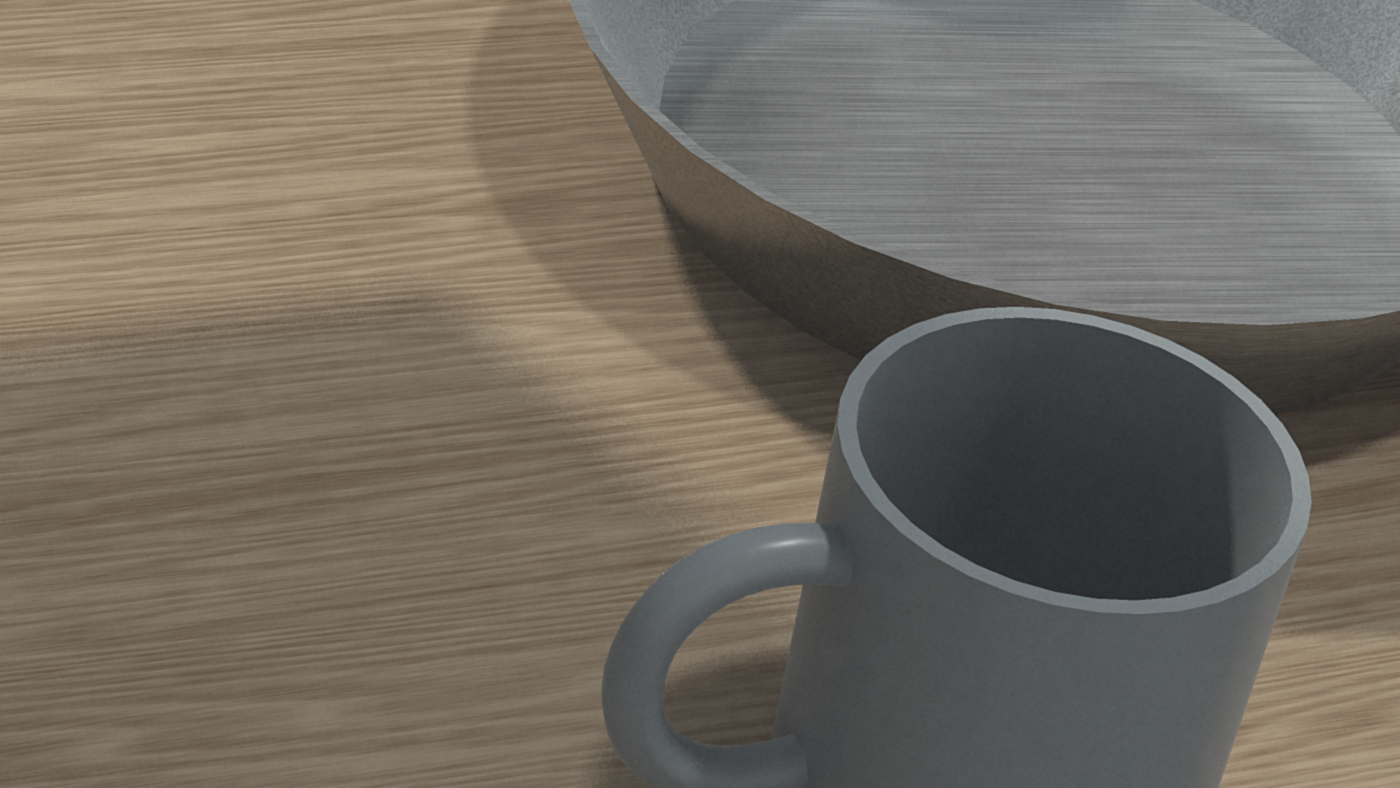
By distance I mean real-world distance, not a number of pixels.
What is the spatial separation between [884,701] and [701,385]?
0.502 ft

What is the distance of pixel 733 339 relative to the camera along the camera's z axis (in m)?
0.615

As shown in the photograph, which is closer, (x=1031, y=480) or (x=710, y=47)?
(x=1031, y=480)

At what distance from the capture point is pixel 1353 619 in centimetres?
56.9

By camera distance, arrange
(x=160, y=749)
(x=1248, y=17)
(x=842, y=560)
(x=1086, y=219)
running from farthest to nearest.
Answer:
(x=1248, y=17) → (x=1086, y=219) → (x=160, y=749) → (x=842, y=560)

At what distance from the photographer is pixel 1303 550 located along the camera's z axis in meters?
0.584

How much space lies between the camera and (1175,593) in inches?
19.97

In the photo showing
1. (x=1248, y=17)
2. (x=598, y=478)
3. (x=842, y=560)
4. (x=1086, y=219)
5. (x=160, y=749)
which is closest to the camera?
(x=842, y=560)

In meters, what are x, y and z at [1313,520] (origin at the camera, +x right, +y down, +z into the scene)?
(0.125, 0.026, 0.592)

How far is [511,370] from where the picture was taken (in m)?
0.596

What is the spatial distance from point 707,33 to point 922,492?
22.5 cm

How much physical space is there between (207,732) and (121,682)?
0.019m

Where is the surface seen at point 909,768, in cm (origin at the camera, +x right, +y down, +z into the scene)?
(3.3, 6.0, 46.2)

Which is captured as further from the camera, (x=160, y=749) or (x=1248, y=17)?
(x=1248, y=17)

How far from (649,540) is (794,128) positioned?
0.492 feet

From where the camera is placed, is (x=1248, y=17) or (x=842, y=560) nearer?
(x=842, y=560)

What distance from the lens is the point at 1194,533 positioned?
0.499 meters

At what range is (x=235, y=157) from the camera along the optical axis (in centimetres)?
64.4

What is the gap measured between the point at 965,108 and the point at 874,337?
11.1 centimetres

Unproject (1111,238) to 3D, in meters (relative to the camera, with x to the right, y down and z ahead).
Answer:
(0.093, -0.035, 0.656)

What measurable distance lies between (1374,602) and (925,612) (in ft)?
0.535

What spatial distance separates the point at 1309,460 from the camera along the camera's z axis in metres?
0.607

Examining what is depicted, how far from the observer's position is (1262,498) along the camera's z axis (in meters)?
0.477
